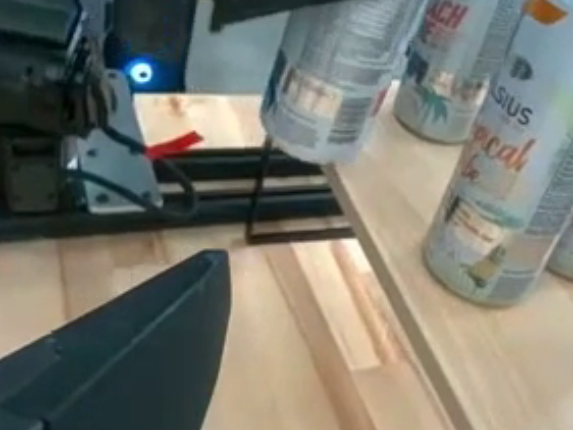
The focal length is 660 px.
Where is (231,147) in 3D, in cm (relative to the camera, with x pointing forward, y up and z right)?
(58.2, 5.9, -4.5)

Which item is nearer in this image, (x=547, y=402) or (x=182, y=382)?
(x=182, y=382)

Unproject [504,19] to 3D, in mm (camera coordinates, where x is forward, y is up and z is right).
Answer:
(347, 108, 120)

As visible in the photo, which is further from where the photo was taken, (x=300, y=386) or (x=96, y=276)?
(x=96, y=276)

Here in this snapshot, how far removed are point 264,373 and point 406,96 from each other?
0.643 ft

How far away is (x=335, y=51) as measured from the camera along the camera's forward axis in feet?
0.976

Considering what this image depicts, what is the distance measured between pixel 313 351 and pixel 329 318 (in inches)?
1.29

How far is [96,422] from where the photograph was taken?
0.236ft

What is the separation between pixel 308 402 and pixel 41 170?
0.228 m

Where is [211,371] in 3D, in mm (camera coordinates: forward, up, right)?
(102, -23, -11)

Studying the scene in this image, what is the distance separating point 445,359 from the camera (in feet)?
0.906

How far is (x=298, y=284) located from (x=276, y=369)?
0.258ft

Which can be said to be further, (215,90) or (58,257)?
(215,90)

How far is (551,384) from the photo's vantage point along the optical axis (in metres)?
0.275

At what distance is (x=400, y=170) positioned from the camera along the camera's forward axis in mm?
374

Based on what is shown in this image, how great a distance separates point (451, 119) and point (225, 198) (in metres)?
0.207

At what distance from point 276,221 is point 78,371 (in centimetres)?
47.6

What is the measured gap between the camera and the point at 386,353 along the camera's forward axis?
46.2cm

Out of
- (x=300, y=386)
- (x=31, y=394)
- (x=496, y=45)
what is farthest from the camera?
(x=300, y=386)

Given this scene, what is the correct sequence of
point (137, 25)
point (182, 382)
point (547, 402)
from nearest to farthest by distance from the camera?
point (182, 382) → point (137, 25) → point (547, 402)

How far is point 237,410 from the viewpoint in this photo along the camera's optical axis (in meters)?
0.411

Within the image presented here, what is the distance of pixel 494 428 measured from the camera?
0.255m

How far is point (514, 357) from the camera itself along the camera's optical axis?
283mm
